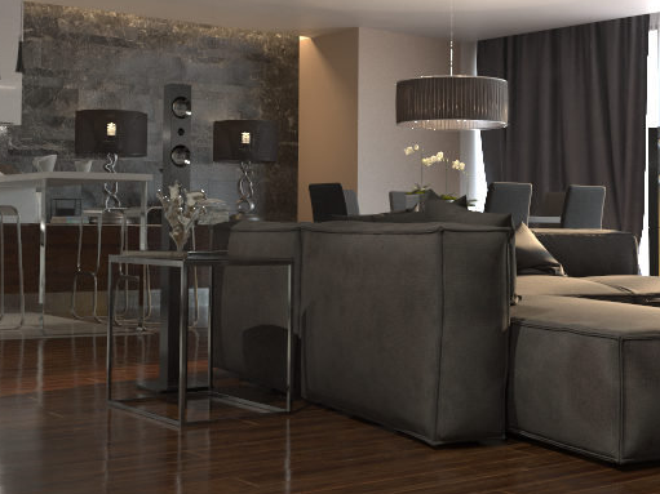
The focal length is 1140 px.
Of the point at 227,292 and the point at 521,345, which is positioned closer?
the point at 521,345

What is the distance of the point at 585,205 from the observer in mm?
7515

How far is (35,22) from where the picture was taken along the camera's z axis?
9468 millimetres

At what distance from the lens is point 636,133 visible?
986 cm

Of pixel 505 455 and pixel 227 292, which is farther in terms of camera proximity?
pixel 227 292

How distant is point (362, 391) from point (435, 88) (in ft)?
13.8

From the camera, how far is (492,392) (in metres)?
3.53

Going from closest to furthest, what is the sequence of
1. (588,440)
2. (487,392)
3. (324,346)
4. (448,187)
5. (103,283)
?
1. (588,440)
2. (487,392)
3. (324,346)
4. (103,283)
5. (448,187)

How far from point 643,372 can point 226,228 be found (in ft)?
8.07

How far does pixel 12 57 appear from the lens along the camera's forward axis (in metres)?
9.01

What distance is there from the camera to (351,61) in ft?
33.8

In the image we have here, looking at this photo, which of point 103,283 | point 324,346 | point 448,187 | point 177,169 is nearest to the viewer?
point 324,346

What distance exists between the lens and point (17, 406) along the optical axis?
430 cm

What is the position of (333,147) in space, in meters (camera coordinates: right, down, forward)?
(0.04, -0.93, 10.53)

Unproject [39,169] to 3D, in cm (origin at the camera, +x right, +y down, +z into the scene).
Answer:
(-186, -50, 734)

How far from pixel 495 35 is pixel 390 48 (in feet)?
3.33

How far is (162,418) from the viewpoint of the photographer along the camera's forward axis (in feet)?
13.1

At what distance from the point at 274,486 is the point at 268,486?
0.02m

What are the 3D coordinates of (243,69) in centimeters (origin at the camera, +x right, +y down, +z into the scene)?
(-81, -168, 1064)

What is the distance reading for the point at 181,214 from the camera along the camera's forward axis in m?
4.32

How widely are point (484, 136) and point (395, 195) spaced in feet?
8.44

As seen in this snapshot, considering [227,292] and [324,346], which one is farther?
[227,292]

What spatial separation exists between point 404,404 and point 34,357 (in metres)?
2.84
